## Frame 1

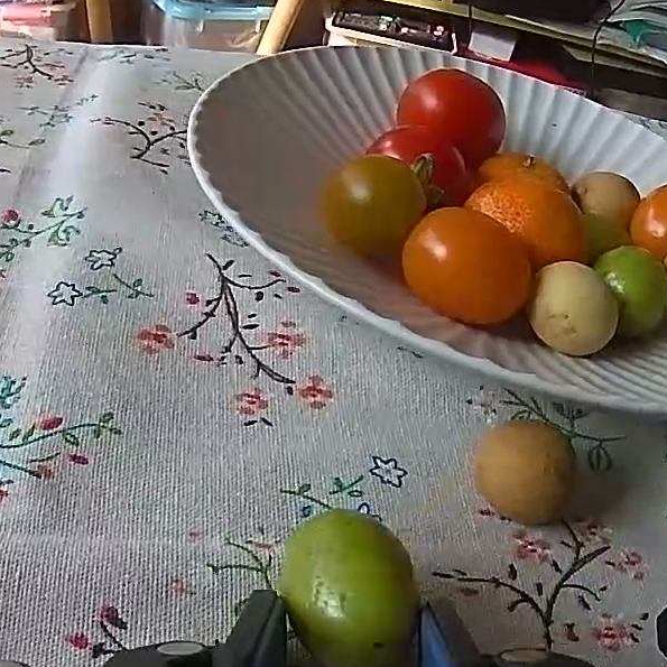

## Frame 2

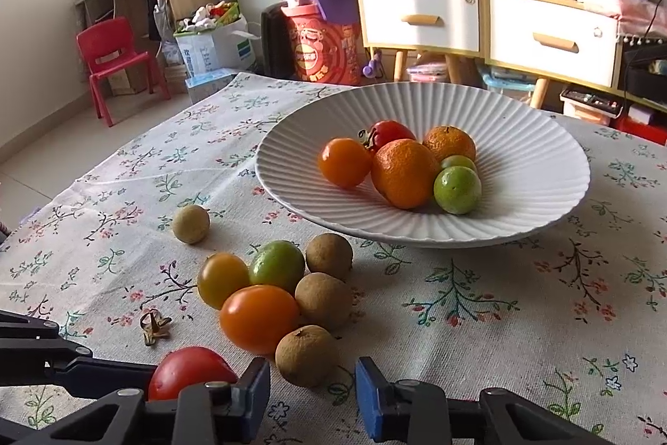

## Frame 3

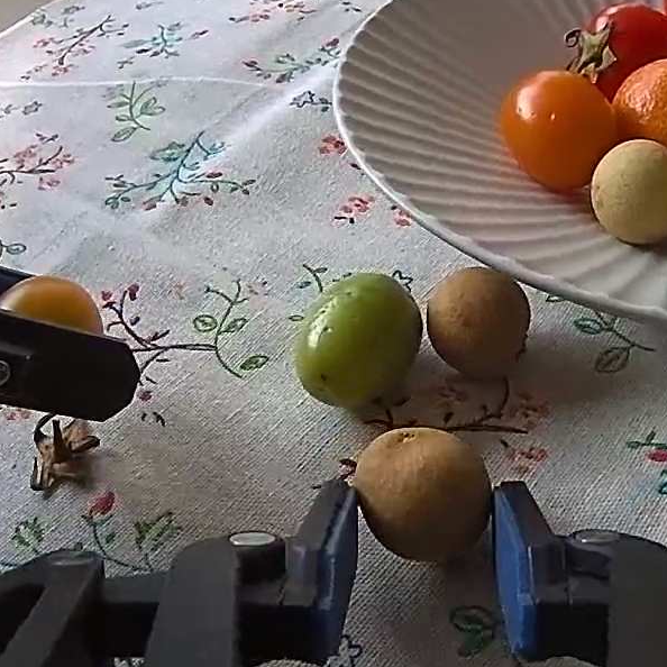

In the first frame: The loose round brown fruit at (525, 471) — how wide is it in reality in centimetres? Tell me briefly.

Roughly 2.5 cm.

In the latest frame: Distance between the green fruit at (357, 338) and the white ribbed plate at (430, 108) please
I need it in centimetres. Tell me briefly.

roughly 8.1 cm

